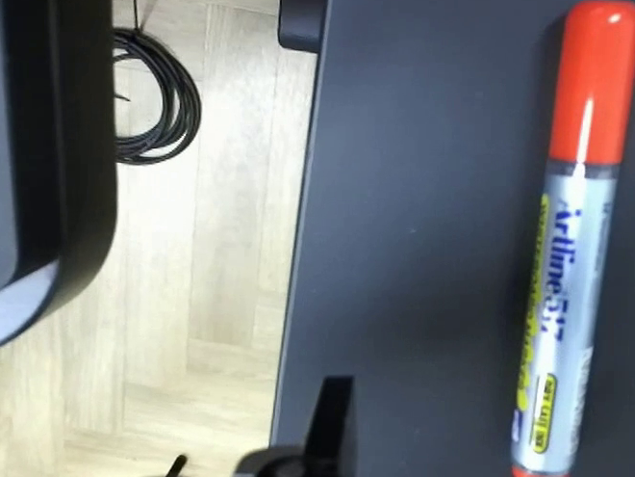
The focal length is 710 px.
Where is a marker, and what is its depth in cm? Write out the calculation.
Location: (603, 21)
Opposite edges: (537, 239), (605, 249)
Size in the image = √((605 − 537)² + (249 − 239)²) = 69 px
Actual size ≈ 1.7 cm
Distance = focal length × actual size ÷ size in the image = 710 × 1.7 ÷ 69 = 17.5 cm
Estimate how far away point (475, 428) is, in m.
0.218
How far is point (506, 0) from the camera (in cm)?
17.5
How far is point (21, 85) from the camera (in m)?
0.121
